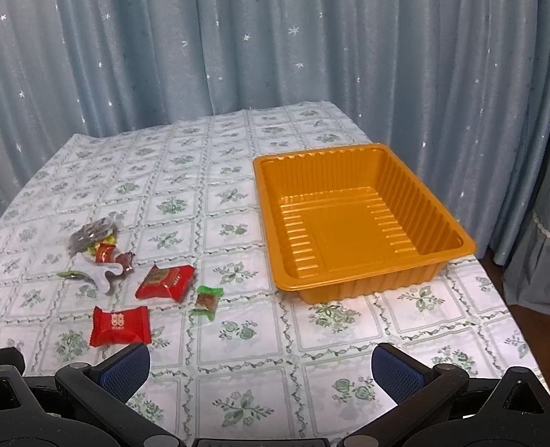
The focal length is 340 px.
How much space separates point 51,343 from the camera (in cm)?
33.2

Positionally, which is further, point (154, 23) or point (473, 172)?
point (473, 172)

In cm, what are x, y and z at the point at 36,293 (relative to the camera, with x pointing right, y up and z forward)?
(-34.9, -9.3, 40.3)

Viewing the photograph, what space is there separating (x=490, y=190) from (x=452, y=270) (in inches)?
42.43

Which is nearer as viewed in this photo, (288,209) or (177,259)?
(177,259)

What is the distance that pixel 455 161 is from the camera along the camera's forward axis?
120.3 cm

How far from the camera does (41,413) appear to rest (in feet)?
0.169

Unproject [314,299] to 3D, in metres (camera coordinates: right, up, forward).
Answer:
(0.042, -0.079, 0.352)

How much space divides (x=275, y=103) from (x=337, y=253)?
0.687m

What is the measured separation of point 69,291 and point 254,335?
0.273 m

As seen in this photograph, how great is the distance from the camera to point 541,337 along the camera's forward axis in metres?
1.040

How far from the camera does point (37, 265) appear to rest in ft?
1.497

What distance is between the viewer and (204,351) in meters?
0.321

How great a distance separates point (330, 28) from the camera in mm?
839

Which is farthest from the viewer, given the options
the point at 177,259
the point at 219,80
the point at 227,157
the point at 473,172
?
the point at 473,172

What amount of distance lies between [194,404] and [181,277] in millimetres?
150

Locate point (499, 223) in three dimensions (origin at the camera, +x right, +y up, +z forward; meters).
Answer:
(1.009, 0.030, 1.300)

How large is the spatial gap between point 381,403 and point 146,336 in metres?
0.248

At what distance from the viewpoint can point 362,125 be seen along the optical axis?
1079 millimetres

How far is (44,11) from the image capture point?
0.657 m

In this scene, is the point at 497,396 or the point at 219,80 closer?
the point at 497,396

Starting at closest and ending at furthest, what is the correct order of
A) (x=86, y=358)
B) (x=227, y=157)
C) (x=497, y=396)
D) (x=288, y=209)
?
(x=497, y=396)
(x=86, y=358)
(x=288, y=209)
(x=227, y=157)

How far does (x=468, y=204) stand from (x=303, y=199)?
1090mm
